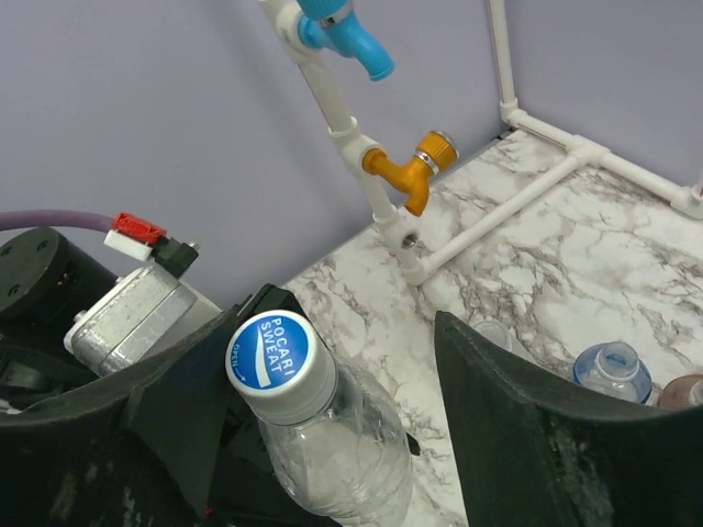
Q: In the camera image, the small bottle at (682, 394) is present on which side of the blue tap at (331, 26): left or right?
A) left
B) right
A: B) right
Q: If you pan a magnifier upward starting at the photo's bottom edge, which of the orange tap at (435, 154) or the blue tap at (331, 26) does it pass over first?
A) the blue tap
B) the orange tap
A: B) the orange tap
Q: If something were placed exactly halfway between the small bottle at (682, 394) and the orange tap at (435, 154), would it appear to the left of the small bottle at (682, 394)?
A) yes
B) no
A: A) yes
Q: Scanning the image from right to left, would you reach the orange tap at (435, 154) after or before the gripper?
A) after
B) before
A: B) before
